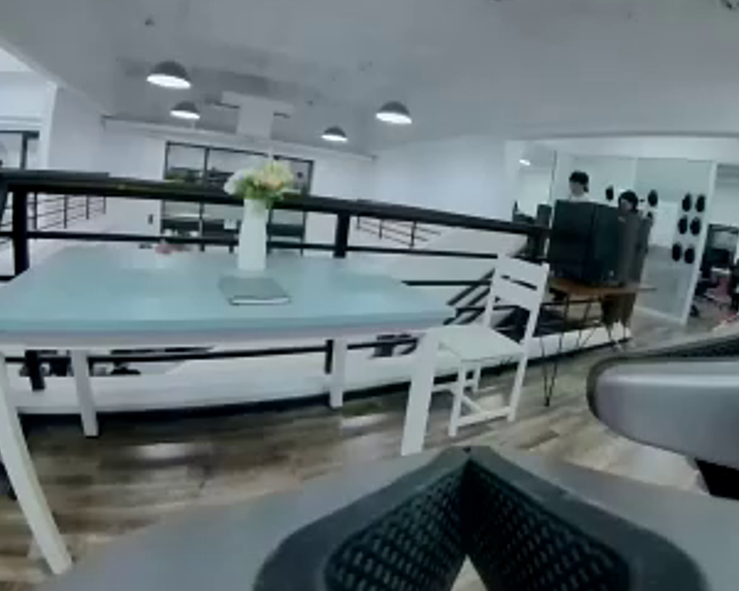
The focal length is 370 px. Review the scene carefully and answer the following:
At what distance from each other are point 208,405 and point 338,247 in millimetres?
964

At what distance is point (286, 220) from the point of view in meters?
7.540

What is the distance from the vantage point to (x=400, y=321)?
104.2cm

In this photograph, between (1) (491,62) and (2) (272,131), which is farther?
(2) (272,131)

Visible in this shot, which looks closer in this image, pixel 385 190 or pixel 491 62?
pixel 491 62

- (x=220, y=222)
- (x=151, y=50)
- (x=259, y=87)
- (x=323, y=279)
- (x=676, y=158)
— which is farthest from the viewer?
(x=220, y=222)

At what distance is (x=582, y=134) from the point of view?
144.15 inches

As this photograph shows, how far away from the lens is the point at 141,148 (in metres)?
6.367

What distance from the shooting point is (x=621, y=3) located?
2.619 metres

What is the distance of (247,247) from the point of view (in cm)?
128.1

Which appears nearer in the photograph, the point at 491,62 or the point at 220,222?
the point at 491,62

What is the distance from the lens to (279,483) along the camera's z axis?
54.07 inches

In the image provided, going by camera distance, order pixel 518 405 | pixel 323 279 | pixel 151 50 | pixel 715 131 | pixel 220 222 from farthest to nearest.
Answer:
pixel 220 222 > pixel 151 50 > pixel 715 131 > pixel 518 405 > pixel 323 279

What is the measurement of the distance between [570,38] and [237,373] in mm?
4789

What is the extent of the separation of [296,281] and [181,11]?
5180mm

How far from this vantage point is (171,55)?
5166 millimetres

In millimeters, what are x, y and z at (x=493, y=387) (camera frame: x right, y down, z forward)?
(753, 590, 2201)

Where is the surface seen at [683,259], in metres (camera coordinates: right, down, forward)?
(4.363, -0.437, 4.013)

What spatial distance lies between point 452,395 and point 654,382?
6.912 ft

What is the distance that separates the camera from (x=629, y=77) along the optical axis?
9.715ft

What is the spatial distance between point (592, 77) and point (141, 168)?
744.8 centimetres

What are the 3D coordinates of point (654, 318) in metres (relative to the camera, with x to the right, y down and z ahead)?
(3.829, 0.401, 4.122)

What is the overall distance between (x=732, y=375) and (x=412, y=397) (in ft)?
3.852
